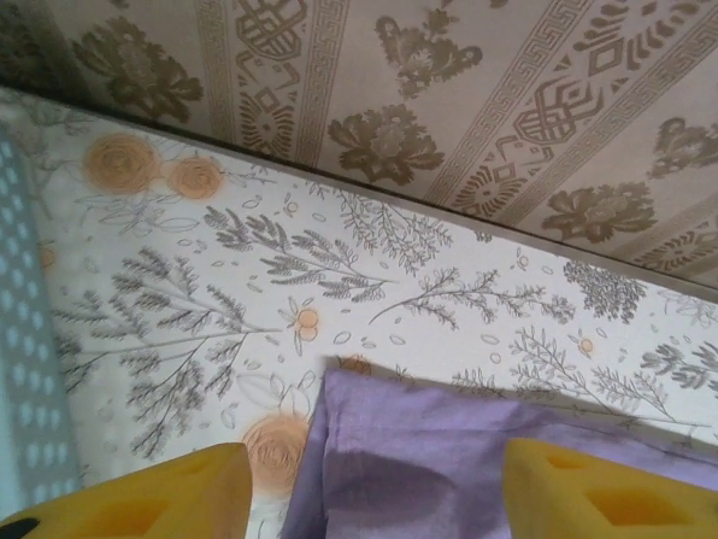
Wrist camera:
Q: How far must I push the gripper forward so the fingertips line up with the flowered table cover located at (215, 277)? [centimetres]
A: The flowered table cover located at (215, 277): 16.1 cm.
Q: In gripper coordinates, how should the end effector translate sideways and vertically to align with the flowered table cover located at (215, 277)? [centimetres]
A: Move 8.5 cm left and 3.3 cm down.
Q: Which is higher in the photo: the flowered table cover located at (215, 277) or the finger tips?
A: In the photo, the flowered table cover located at (215, 277) appears higher than the finger tips.
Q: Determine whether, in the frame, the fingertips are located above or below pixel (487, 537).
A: The fingertips appear above pixel (487, 537) in the frame.
